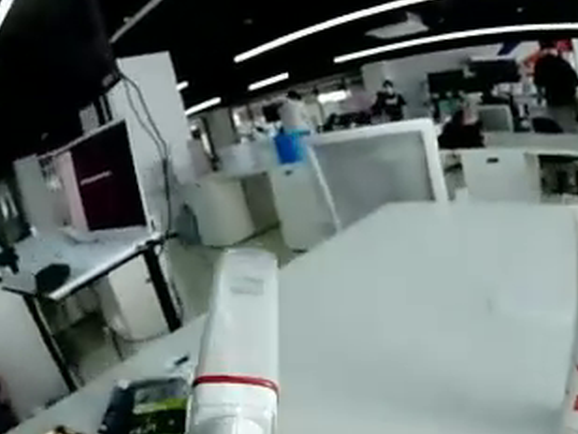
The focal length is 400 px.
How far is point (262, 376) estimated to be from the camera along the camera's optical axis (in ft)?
0.384

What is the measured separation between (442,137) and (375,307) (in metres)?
2.130

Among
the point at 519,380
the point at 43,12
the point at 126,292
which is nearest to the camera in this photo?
the point at 519,380

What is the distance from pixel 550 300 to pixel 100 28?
0.761 m

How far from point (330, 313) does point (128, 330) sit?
1.670m

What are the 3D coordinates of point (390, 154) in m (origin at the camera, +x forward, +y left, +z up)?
(1.200, -0.314, 0.201)

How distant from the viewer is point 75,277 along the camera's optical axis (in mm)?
596

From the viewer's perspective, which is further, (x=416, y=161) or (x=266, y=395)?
(x=416, y=161)

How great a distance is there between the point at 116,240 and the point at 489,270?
706mm

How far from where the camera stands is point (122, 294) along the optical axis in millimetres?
1877

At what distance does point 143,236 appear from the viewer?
719mm

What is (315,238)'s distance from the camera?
3.084 meters

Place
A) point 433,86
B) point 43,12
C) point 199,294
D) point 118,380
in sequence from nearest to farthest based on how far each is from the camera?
point 118,380 → point 43,12 → point 199,294 → point 433,86

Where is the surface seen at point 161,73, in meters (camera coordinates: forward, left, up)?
(4.684, 1.530, 1.895)

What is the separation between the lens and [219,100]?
5.871m

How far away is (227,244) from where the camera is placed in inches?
153.04

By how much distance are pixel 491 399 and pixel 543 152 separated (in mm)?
2140

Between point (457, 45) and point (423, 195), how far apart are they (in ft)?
17.731

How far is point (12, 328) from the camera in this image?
136.8 centimetres

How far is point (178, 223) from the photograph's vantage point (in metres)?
4.550

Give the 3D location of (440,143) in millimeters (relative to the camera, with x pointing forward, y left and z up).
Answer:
(2386, -969, 498)

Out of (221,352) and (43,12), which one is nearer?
(221,352)
